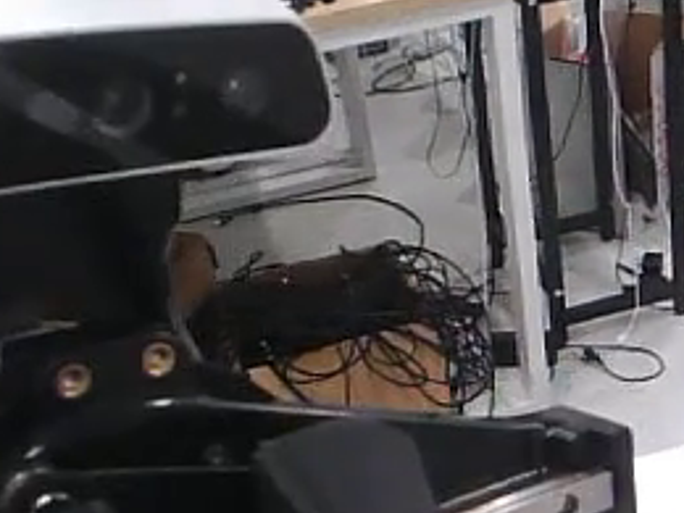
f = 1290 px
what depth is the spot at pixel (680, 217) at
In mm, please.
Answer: 2365 millimeters
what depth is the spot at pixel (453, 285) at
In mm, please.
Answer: 2191 millimeters
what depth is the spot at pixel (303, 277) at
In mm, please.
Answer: 2222 millimeters
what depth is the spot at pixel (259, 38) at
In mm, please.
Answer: 193 millimeters
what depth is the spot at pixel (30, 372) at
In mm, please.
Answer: 191 millimeters
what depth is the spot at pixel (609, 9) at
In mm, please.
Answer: 2446 millimeters
